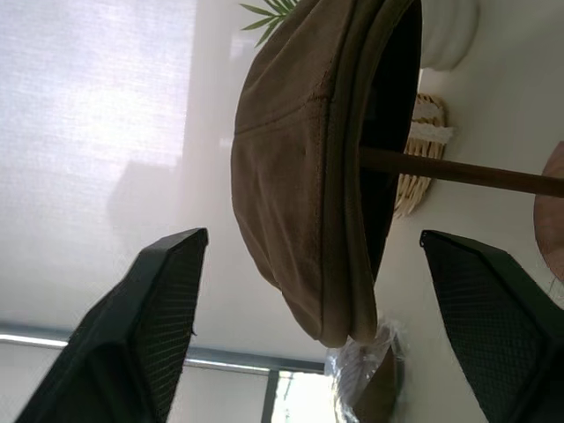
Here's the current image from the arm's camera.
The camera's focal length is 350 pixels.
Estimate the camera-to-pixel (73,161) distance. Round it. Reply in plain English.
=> Estimated at 68 cm.
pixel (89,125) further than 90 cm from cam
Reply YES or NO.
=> NO
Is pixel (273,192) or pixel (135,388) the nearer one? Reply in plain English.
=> Pixel (135,388) is nearer the lens.
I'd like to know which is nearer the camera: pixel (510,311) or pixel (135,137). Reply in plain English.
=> It looks like pixel (510,311) is nearer.
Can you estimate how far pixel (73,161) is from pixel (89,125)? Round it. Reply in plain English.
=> Around 8 cm, point to point.
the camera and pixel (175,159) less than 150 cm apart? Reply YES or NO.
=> YES
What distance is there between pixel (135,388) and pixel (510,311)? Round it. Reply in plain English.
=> The distance is about 7 cm.
